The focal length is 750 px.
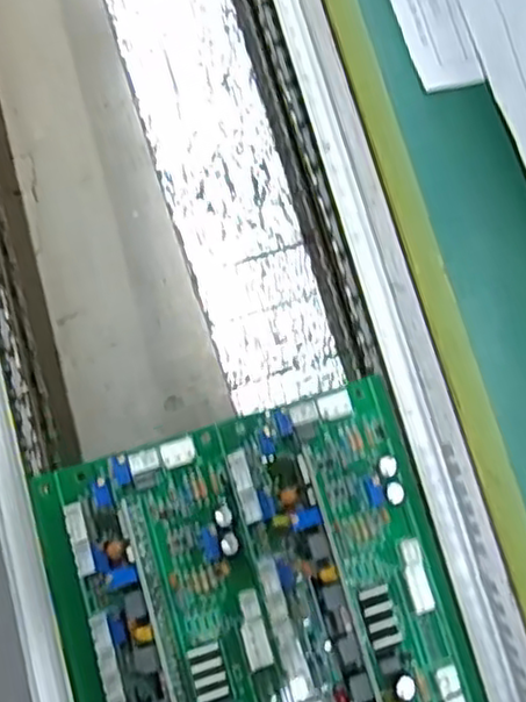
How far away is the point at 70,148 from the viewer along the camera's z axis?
1.310 feet

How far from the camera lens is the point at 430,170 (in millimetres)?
285

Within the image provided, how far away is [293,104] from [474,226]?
0.09 m

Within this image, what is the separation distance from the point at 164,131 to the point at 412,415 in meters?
0.21

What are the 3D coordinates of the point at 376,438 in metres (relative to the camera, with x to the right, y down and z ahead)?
(0.043, 0.031, 0.284)

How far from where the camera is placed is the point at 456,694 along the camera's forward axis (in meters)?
0.28

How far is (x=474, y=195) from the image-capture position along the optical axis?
0.932 feet

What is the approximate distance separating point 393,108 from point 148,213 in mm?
158

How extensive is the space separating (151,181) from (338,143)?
13.7cm

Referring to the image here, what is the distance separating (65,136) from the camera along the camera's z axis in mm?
399

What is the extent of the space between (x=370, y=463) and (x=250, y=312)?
0.13 meters

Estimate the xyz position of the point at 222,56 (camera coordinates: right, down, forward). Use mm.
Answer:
(-22, -163, 401)

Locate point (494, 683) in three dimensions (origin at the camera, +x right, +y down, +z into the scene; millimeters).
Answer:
(81, 114, 273)

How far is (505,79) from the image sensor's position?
11.58 inches

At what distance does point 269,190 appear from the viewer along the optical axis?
393mm

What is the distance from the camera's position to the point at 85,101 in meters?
0.40

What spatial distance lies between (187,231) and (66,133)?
0.09 m

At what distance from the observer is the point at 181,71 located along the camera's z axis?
0.40m
